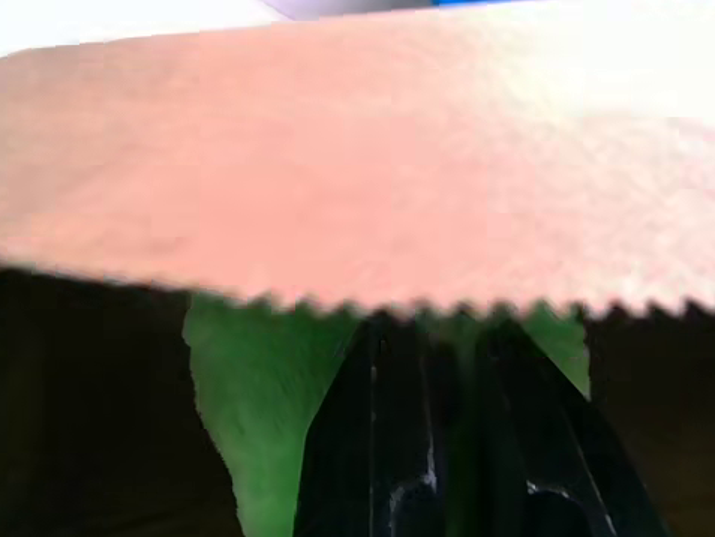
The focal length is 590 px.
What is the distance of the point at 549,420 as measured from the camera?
68 mm

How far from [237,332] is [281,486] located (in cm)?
2.4

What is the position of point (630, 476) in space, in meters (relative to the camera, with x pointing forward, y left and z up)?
(0.064, -0.030, -0.023)

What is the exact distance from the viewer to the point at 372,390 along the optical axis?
7.3 cm

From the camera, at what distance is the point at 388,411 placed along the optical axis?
0.069 metres

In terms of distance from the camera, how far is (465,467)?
75 mm

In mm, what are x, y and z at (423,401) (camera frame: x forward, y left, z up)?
(70, -8, -16)

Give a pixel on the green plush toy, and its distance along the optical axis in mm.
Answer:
(248, 402), 95 mm

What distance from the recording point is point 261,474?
9.3 centimetres

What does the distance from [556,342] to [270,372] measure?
0.045 meters

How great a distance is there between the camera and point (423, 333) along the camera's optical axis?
0.269 ft

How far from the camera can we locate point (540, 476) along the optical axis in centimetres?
6.1

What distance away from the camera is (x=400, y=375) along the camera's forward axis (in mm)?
74

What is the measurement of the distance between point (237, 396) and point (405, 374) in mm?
33
